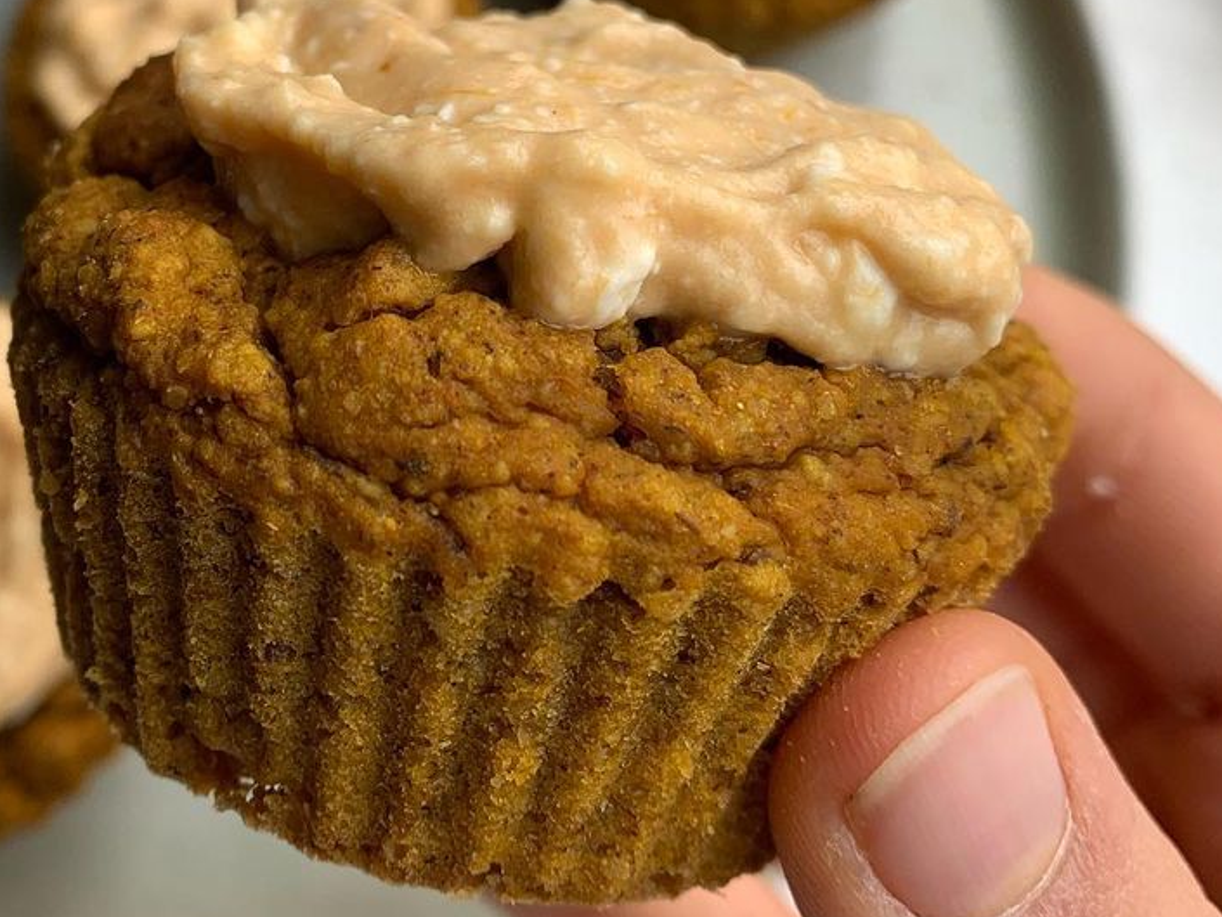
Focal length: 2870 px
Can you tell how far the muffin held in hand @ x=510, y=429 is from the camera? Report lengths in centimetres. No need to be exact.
Roughly 15 cm
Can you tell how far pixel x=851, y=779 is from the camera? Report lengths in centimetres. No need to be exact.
Roughly 17 cm
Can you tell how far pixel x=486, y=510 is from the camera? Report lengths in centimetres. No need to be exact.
Roughly 15 cm
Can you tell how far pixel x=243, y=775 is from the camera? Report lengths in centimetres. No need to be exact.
Roughly 17 cm
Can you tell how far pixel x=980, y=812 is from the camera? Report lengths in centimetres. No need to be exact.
Roughly 17 cm
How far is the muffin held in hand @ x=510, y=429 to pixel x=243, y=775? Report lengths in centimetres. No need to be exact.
Roughly 3 cm
